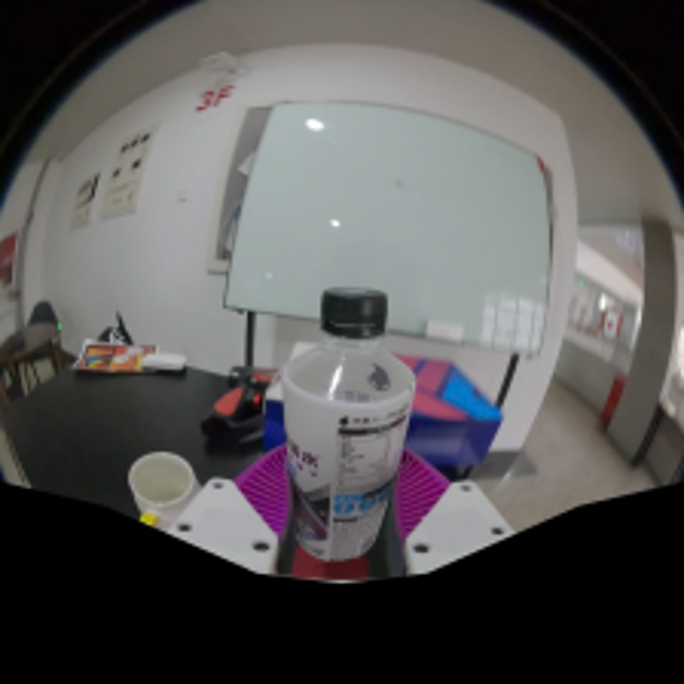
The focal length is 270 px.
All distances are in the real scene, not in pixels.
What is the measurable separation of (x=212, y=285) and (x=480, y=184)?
1390mm

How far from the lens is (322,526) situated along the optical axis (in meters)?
0.12

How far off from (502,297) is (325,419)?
97.9cm

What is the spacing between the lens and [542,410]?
7.820 feet

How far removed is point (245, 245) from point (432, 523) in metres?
0.95

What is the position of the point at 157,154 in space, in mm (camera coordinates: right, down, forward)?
(-1255, -1266, 1087)

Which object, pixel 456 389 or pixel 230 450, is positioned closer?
pixel 230 450

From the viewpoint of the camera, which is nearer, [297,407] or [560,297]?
[297,407]

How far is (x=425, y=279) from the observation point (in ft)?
2.78

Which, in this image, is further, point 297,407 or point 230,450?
point 230,450

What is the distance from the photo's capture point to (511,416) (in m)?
1.46

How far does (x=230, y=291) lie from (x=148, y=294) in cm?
100.2

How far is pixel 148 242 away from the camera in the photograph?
1274 mm

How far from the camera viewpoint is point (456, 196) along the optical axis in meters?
0.79

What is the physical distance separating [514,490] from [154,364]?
1959 mm

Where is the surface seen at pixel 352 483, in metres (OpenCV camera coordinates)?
(0.004, 0.061, 0.103)

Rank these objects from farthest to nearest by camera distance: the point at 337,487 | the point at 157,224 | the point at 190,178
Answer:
the point at 157,224
the point at 190,178
the point at 337,487

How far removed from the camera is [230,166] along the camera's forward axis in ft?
3.67

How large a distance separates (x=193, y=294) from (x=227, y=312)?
25.3 centimetres

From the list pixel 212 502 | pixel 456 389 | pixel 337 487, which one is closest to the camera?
pixel 212 502

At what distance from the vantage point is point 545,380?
137.1 cm

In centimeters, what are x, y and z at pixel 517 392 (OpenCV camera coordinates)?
(111.0, 32.5, 140.4)

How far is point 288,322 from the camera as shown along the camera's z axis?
132.8 cm
